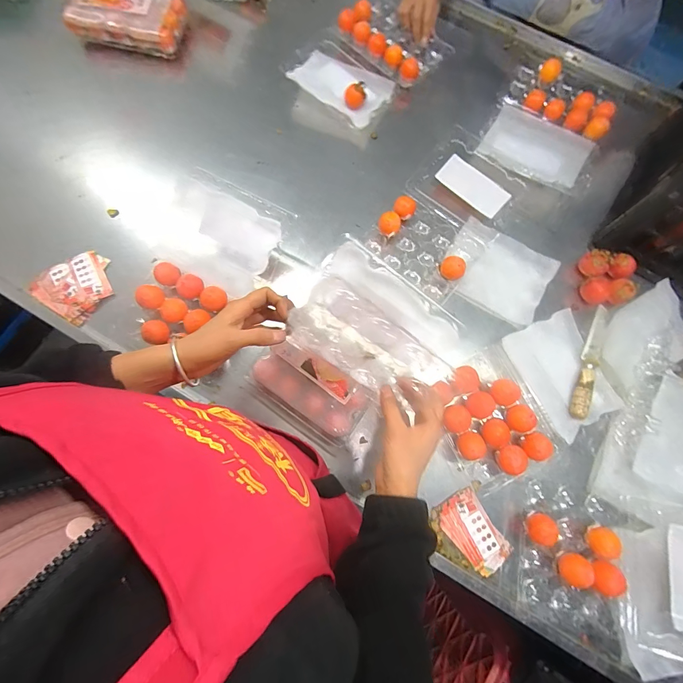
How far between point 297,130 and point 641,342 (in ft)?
2.492

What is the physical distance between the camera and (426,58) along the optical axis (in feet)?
2.518

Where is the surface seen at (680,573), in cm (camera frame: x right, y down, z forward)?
(49.1, 33.6, 50.3)

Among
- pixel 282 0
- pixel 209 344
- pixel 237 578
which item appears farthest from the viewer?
pixel 282 0

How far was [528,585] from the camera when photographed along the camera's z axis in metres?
0.519

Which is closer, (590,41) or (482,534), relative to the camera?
(482,534)

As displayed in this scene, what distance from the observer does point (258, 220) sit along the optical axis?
0.579 m

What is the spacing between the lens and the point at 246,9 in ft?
2.622

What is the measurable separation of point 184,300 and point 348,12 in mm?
711

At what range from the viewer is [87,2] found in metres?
0.701

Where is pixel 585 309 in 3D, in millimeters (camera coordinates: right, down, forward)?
(458, -60, 652)

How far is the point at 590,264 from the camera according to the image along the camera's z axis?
62.3 centimetres

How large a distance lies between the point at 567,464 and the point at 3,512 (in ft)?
2.229

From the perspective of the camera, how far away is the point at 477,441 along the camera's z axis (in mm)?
529

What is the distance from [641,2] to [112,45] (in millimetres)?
1091

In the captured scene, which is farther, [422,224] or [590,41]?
[590,41]

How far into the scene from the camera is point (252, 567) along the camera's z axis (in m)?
0.191

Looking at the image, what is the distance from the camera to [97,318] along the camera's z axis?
0.593m

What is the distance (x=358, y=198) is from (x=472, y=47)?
543 mm

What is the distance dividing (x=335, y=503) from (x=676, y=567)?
51.0 cm

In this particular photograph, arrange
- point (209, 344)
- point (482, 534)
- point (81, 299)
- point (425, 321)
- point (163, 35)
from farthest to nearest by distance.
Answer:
1. point (163, 35)
2. point (81, 299)
3. point (482, 534)
4. point (425, 321)
5. point (209, 344)

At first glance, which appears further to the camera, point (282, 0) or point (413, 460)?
point (282, 0)

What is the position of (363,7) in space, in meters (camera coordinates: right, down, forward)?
(0.047, -0.725, 0.754)
